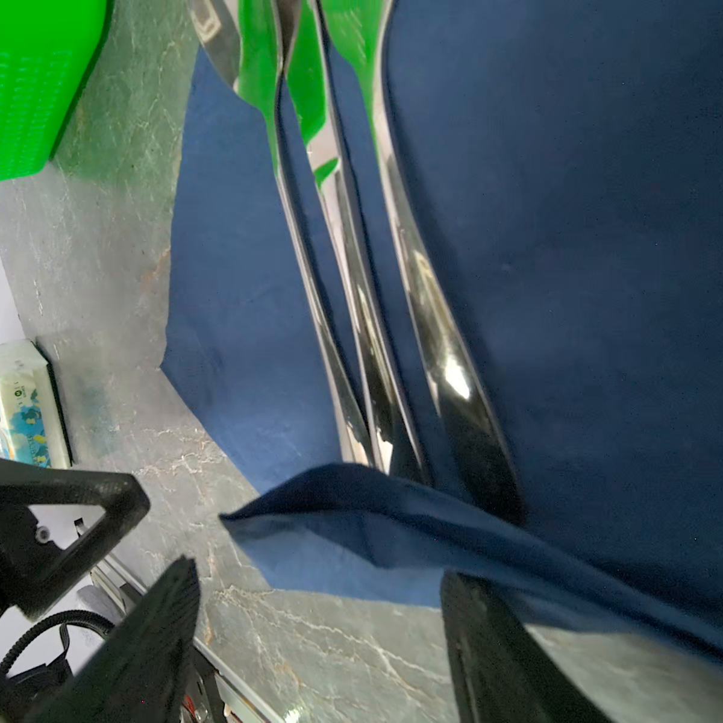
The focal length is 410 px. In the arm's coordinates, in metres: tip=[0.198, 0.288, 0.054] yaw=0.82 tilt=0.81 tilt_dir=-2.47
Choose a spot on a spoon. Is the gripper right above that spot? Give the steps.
Spoon: at (243, 41)
Going straight down, the gripper lands at: (411, 496)
Gap right in the image ~ -0.066 m
Gap up in the image ~ 0.118 m
Image right, in the arm's axes = (cos(yaw), sin(yaw)) = (cos(0.82), sin(0.82)) = (0.682, 0.731)
Image up, in the arm's axes = (-sin(yaw), cos(yaw)) = (-0.731, 0.682)
Move = gap right * image right + gap up * image up = -0.066 * (0.682, 0.731) + 0.118 * (-0.731, 0.682) = (-0.131, 0.032) m
New position = tip + move = (0.198, 0.288) + (-0.131, 0.032) = (0.067, 0.320) m
Distance to move = sqrt((-0.131)**2 + 0.032**2) = 0.135 m
Lined up (within 0.02 m)? 0.135 >= 0.02, so no
